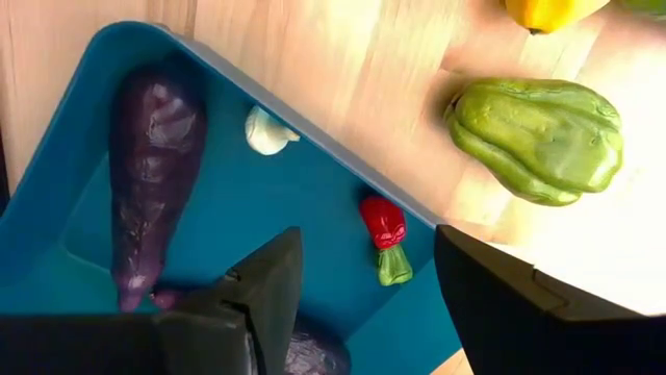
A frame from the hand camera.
Prompt: Please provide the camera-relative position of the white garlic as an (x, y, z) triple in inches, using the convention x right, y down, z forward.
Response: (-1.4, -1.3, 7.6)

Prompt: In inches, what is the displacement from the camera's optical center to the small red pepper? Use the axes x right, y down, z forward.
Response: (1.4, 1.2, 8.9)

Prompt: Tell me the x, y, z offset in inches from the gripper's fingertips to the purple eggplant, along camera axes x right, y down, z forward.
Response: (-4.0, -0.9, 2.3)

